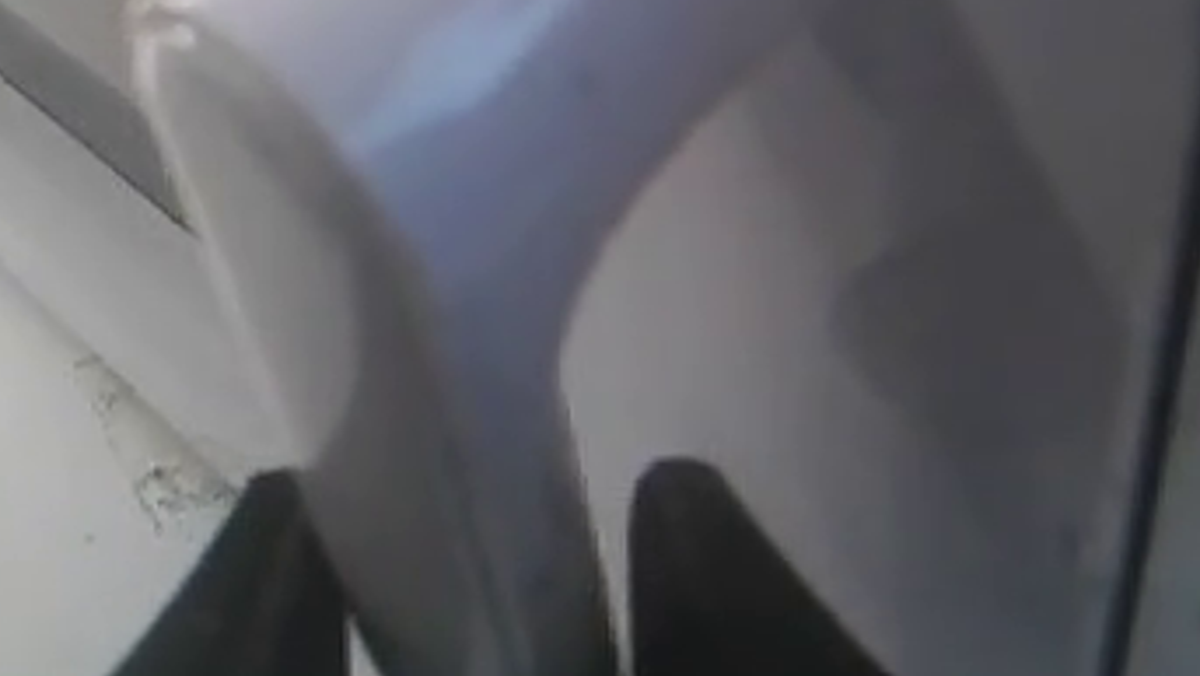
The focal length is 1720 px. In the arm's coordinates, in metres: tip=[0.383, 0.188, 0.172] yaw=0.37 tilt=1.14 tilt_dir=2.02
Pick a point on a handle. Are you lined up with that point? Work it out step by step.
Handle: at (484, 85)
Where the gripper would land if lowered vertically: (465, 644)
Error right in the image ≈ 0.009 m
Error up in the image ≈ 0.001 m
Image right, in the arm's axes = (cos(yaw), sin(yaw)) = (cos(0.37), sin(0.37)) = (0.932, 0.362)
Image up, in the arm's axes = (-sin(yaw), cos(yaw)) = (-0.362, 0.932)
Move = error right × image right + error up × image up = 0.009 × (0.932, 0.362) + 0.001 × (-0.362, 0.932) = (0.008, 0.004) m
Target = tip + move = (0.383, 0.188) + (0.008, 0.004) = (0.391, 0.192) m
Length of the move = √(0.008² + 0.004²) = 0.009 m
Lined up (within 0.02 m)? 0.009 < 0.02, so yes
